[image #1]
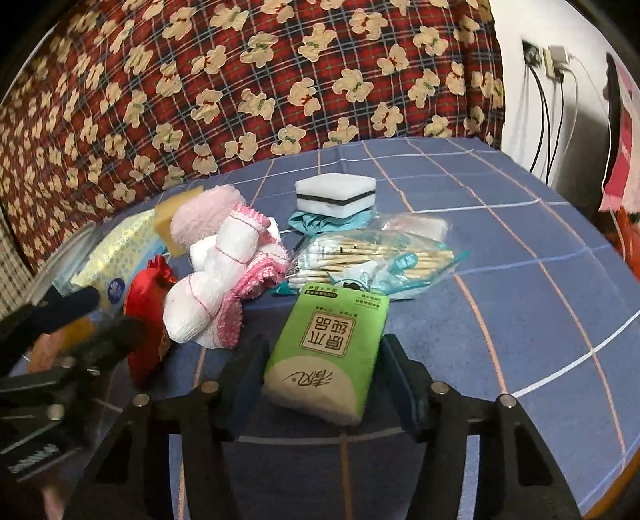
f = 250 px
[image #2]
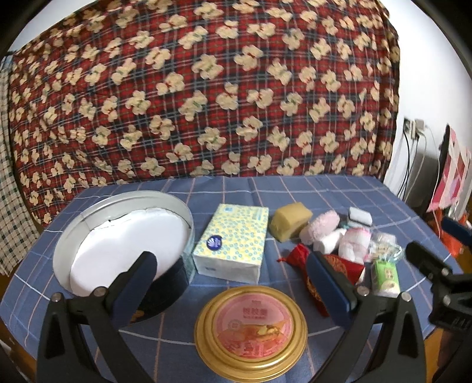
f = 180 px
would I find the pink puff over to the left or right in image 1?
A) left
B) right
A) left
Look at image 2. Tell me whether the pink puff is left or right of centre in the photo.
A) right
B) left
A) right
